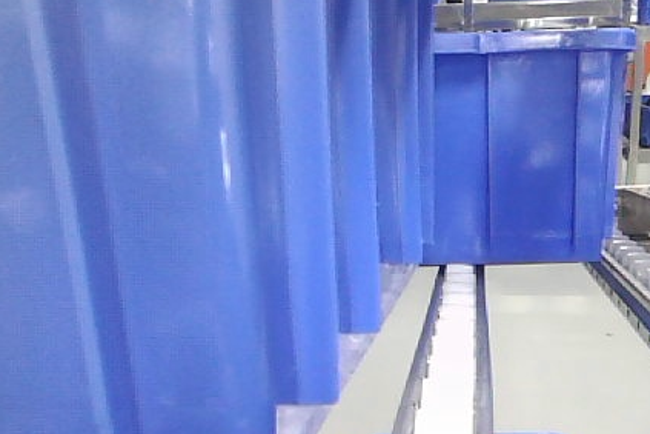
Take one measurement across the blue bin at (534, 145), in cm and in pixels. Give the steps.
Actual span ≈ 14.5 cm
Edges: (434, 141), (619, 150)
Span in the image = √((619 - 434)² + (150 - 141)²) = 185 px
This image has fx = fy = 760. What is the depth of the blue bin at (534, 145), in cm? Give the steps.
Distance = focal length × actual span / span in the image = 760 × 14.5 / 185 = 59.6 cm
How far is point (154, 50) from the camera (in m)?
0.170
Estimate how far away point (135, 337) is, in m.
0.192
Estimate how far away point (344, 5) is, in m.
0.248
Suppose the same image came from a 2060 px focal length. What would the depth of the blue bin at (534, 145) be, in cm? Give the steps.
Distance = focal length × actual span / span in the image = 2060 × 14.5 / 185 = 161.5 cm
